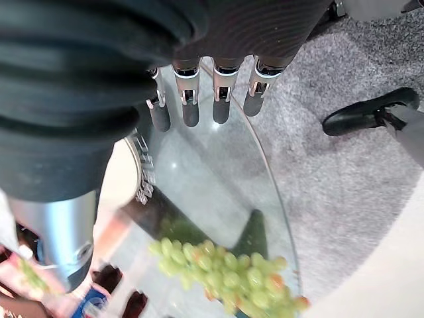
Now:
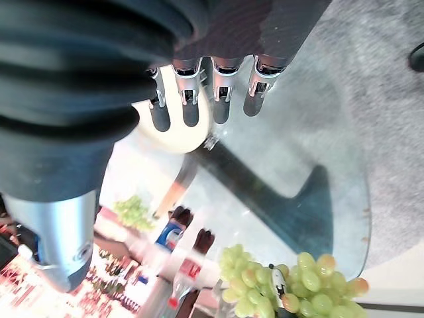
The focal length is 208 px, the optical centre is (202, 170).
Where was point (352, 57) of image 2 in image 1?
[279, 117]
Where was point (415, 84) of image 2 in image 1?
[328, 144]
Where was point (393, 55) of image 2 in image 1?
[311, 119]
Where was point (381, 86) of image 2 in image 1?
[303, 144]
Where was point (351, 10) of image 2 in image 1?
[278, 79]
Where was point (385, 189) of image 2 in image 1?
[311, 233]
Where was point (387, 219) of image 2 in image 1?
[315, 261]
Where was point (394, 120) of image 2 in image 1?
[314, 173]
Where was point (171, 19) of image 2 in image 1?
on the gripper
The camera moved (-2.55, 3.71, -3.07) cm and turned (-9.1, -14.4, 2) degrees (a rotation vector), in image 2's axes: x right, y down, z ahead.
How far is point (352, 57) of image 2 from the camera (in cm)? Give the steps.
Match in image 1: (279, 117)
Lens distortion: small
Corrected for the turn = (279, 117) rotated by (9.1, 14.4, -2) degrees = (351, 65)
Parallax in y = 65 - 57 = 8 px, too small to triangulate
Estimated depth ≈ 54.6 cm
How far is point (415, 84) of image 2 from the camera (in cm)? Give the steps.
Match in image 1: (328, 144)
Lens distortion: small
Corrected for the turn = (328, 144) rotated by (9.1, 14.4, -2) degrees = (420, 92)
Parallax in y = 92 - 84 = 8 px, too small to triangulate
Estimated depth ≈ 52.0 cm
